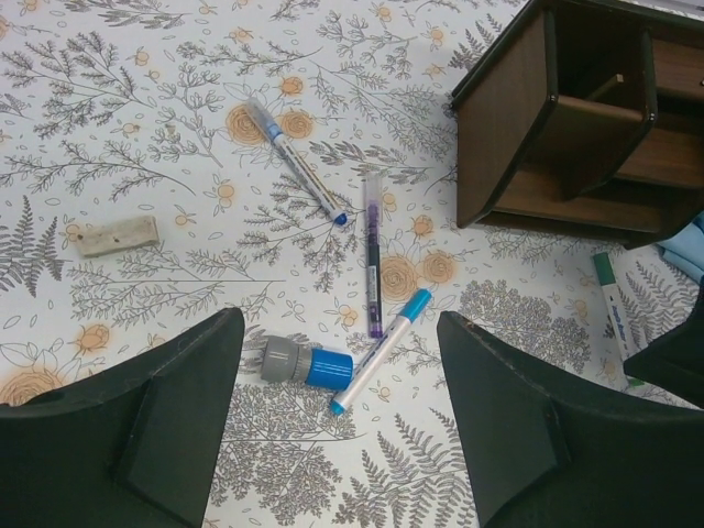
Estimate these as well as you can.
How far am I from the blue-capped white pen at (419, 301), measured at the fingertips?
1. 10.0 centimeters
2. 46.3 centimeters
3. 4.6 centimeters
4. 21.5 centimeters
4
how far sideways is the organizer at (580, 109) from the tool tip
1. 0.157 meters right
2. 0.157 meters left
1
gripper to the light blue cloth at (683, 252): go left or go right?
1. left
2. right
2
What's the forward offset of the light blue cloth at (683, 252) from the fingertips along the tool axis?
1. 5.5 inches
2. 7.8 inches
2
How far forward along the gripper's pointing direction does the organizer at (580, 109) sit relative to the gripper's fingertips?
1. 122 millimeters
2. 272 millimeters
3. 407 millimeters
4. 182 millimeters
4
